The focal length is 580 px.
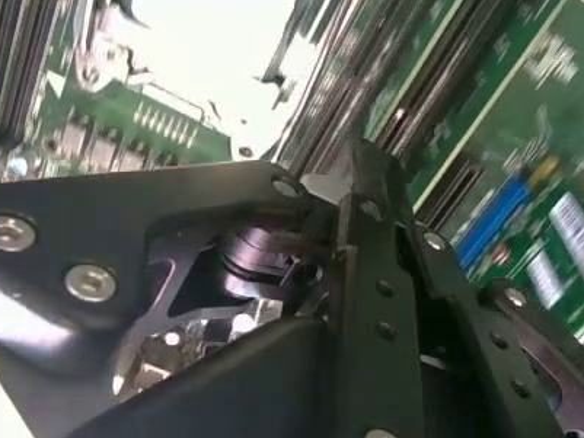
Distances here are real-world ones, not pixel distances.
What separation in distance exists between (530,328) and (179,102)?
0.13 m

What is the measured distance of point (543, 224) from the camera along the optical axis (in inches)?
6.55

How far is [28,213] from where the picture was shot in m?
0.08

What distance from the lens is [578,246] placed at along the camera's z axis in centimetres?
14.7

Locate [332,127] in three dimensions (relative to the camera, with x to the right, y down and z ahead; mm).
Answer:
(13, -30, 188)

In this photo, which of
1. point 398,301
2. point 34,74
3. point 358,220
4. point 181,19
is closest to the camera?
point 398,301

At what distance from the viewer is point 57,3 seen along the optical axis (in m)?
0.18

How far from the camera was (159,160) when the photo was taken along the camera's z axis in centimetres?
20.4

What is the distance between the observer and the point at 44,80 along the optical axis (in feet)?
0.63

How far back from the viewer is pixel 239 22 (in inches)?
6.68

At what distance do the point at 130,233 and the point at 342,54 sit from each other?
0.11 meters

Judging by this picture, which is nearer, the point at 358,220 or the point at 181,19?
the point at 358,220

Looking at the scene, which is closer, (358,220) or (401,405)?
(401,405)

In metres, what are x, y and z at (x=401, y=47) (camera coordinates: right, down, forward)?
(0.033, -0.052, 0.172)

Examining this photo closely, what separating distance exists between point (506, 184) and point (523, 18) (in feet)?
0.19

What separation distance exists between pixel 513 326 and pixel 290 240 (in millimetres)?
48

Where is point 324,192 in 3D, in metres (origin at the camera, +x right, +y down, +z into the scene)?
(0.008, -0.006, 0.139)

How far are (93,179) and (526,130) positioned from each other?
141mm

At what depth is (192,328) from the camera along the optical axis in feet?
0.79

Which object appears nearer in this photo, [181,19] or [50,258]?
[50,258]

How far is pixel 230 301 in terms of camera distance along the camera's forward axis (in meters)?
0.11

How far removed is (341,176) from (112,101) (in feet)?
0.29

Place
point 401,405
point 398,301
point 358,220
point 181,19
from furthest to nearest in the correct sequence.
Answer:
point 181,19, point 358,220, point 398,301, point 401,405
